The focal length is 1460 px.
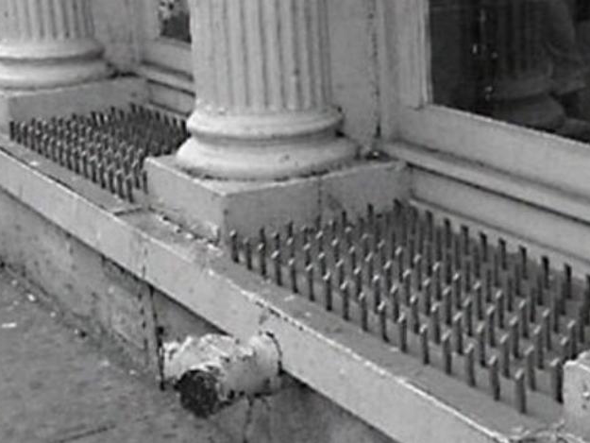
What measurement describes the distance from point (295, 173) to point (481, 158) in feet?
2.12

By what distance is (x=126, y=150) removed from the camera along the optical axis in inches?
240

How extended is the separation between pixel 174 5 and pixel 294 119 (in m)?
1.93

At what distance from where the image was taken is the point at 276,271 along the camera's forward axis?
4.63 metres

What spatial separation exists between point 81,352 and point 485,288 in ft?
7.08

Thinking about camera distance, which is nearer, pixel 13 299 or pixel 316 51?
pixel 316 51

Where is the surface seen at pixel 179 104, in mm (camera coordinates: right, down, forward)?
(-532, -541, 6748)

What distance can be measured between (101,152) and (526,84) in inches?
78.4

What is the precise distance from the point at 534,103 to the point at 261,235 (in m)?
1.02

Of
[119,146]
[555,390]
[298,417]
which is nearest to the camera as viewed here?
[555,390]

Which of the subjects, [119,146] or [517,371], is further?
[119,146]

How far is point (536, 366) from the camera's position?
12.3 ft

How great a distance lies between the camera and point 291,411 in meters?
4.48

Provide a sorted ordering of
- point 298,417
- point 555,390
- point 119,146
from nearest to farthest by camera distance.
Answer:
point 555,390 → point 298,417 → point 119,146

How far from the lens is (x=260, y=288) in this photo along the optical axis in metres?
4.55

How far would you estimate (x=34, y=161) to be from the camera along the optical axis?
6300mm

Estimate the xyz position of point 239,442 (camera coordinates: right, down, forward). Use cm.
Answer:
(-19, 74, 486)

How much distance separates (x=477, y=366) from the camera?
12.4ft

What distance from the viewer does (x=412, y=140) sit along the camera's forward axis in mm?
5314

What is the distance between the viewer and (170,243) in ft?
16.7

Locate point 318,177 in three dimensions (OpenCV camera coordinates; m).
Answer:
(0.08, -0.16, 5.11)

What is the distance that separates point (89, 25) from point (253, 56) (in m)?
2.19

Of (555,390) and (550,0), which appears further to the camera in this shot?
(550,0)
